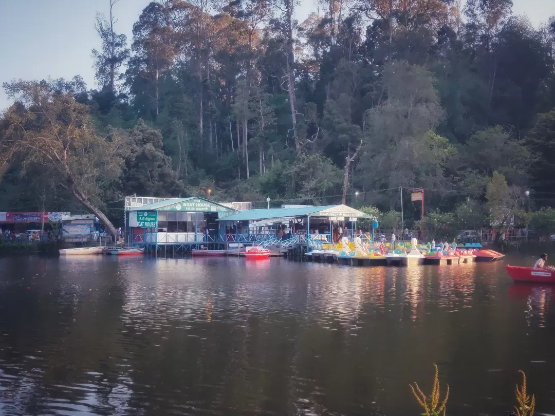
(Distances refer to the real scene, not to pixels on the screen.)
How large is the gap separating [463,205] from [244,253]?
19.2 metres

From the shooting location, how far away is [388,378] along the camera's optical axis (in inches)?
412

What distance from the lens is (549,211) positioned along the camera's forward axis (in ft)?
149

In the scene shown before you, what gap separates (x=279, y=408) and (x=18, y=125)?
136 ft

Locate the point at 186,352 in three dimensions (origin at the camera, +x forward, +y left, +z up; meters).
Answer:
(12.30, 2.05, -3.24)

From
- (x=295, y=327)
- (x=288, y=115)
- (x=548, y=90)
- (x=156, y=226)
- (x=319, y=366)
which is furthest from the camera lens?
(x=288, y=115)

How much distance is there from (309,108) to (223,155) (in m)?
14.3

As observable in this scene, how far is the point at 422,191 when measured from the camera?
43.6m

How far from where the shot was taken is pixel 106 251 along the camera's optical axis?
43688 millimetres

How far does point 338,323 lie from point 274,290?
6.76 metres

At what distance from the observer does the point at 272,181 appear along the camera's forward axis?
57.9 metres

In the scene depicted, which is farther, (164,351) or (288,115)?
(288,115)

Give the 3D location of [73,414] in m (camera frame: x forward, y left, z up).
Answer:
(8.77, 3.26, -3.30)

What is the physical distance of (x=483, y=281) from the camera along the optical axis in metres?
24.8

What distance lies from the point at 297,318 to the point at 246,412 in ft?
23.7

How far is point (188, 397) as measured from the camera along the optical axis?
9.49 m

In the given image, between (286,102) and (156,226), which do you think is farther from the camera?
(286,102)

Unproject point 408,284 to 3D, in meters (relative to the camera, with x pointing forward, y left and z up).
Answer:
(23.66, -5.65, -3.30)

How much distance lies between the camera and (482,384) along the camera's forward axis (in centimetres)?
1010

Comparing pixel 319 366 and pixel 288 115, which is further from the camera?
pixel 288 115

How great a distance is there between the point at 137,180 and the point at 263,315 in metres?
42.1

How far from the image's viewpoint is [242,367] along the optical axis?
1116 cm

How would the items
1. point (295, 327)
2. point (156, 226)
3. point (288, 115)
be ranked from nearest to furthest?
1. point (295, 327)
2. point (156, 226)
3. point (288, 115)
